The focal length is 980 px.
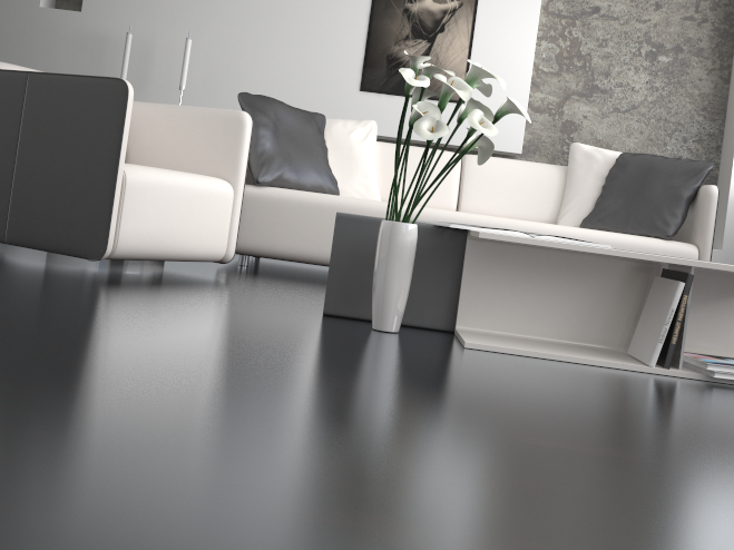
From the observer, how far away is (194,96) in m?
6.91

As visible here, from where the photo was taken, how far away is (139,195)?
3.30 metres

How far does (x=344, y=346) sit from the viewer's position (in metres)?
2.38

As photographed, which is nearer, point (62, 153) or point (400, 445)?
point (400, 445)

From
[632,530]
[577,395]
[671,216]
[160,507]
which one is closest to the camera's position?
[160,507]

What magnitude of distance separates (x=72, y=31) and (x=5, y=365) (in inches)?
230

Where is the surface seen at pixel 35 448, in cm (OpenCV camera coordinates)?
(-39, 20, 118)

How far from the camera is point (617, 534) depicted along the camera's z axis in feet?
3.81

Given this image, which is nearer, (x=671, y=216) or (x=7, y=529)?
(x=7, y=529)

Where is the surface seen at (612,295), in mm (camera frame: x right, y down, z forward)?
(726, 59, 2942)

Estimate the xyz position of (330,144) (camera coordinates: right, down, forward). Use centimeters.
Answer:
(-19, -67, 497)

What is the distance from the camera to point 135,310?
2.52m

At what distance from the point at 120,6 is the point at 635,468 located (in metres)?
6.21

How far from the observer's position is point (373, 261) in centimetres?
297

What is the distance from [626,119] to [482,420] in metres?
5.78

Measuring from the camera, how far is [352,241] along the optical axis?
117 inches

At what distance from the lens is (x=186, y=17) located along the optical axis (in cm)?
688

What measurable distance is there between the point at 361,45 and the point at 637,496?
5832 mm

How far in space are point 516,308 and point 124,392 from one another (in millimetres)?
1627

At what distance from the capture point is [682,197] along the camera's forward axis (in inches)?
180

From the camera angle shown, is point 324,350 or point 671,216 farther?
point 671,216

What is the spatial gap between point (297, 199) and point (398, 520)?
11.3 ft

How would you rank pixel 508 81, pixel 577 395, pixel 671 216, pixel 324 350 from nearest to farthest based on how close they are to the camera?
pixel 577 395
pixel 324 350
pixel 671 216
pixel 508 81
